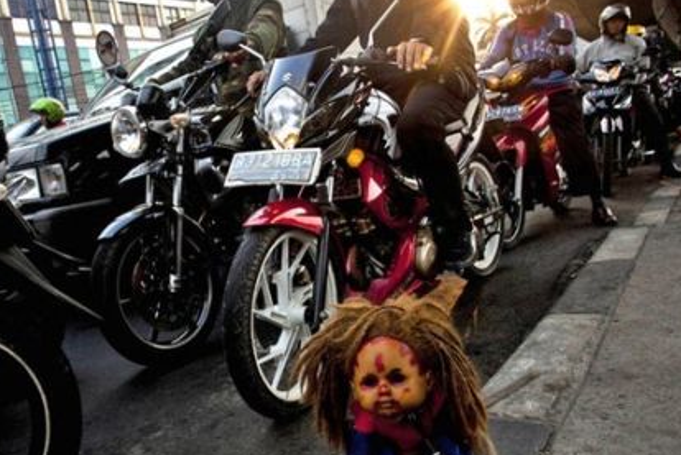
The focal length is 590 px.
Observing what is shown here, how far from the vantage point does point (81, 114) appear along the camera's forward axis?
5122mm

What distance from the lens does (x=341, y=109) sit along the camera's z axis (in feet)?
8.05

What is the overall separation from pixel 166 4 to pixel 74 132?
153 feet

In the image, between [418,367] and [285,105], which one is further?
[285,105]

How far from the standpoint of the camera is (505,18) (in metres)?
5.85

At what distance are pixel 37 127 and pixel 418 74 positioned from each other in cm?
353

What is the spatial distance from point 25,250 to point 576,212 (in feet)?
15.0

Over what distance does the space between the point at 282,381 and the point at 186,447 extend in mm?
431

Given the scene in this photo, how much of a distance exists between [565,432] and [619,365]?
542 millimetres

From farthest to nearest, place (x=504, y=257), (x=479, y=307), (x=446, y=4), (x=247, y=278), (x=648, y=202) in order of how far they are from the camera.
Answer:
1. (x=648, y=202)
2. (x=504, y=257)
3. (x=479, y=307)
4. (x=446, y=4)
5. (x=247, y=278)

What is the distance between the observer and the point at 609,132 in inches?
243

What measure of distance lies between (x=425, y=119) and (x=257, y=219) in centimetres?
91

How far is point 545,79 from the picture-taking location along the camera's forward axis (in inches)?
195

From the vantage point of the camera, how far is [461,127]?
312cm

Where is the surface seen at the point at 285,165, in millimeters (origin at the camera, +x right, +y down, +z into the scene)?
(-206, -223, 2160)

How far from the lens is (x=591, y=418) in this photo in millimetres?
1803

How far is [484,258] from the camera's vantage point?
3.68 m

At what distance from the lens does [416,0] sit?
269cm

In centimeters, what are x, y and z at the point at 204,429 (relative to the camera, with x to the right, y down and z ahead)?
(-53, 79, 223)

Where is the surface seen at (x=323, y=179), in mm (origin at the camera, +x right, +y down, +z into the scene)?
(-76, -182, 2343)

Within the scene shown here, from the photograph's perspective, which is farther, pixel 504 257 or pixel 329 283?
pixel 504 257

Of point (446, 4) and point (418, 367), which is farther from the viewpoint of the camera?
point (446, 4)

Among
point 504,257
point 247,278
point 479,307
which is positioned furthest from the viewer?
point 504,257
